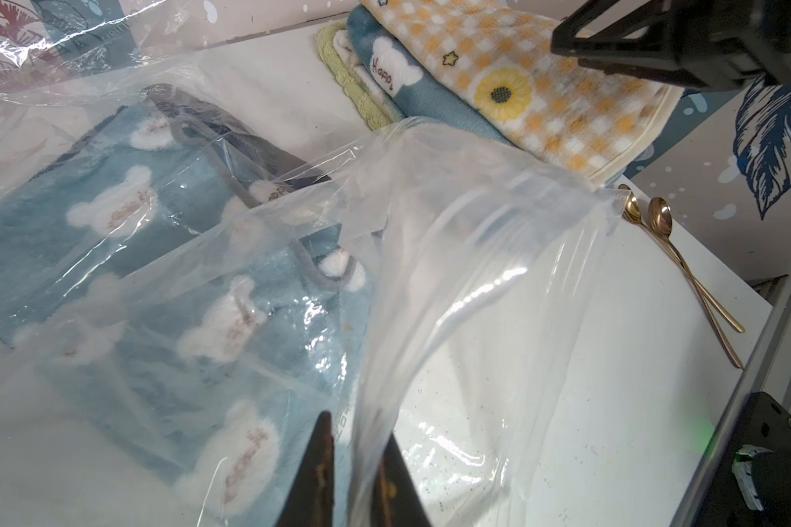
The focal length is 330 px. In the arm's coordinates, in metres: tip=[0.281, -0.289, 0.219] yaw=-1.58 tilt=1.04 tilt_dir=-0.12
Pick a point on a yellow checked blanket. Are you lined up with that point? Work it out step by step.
Yellow checked blanket: pixel (533, 92)
Going straight down, the gripper lands at: (300, 445)
Offset right in the image ≈ 0.191 m
Offset up in the image ≈ 0.267 m
Image right, in the arm's axes = (cos(yaw), sin(yaw)) = (cos(-1.58), sin(-1.58)) = (-0.009, -1.000)
Image up, in the arm's axes = (-sin(yaw), cos(yaw)) = (1.000, -0.009)
Move = offset right · image right + offset up · image up = 0.191 · (-0.009, -1.000) + 0.267 · (1.000, -0.009) = (0.265, -0.193) m
New position = tip + move = (0.281, -0.289) + (0.265, -0.193) = (0.546, -0.482) m
Distance to move = √(0.265² + (-0.193)²) = 0.328 m
Lined up (within 0.02 m)? 0.328 ≥ 0.02, so no
